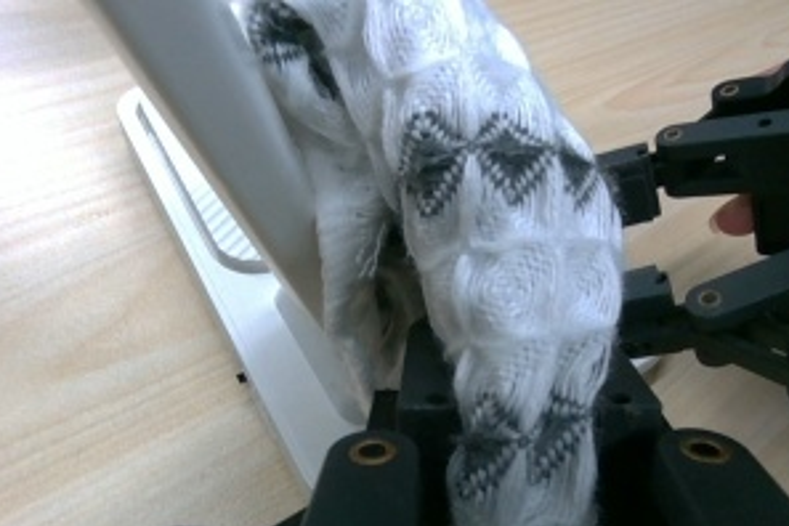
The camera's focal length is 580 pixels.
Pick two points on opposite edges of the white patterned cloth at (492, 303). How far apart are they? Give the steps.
True size ≈ 4.8 cm
Endpoints: (338, 344), (620, 270)
Size in pixels = sqrt((620 - 338)^2 + (344 - 270)^2) = 292 px
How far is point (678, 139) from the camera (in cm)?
16.1
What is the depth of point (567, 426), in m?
0.07
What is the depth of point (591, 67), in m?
0.29
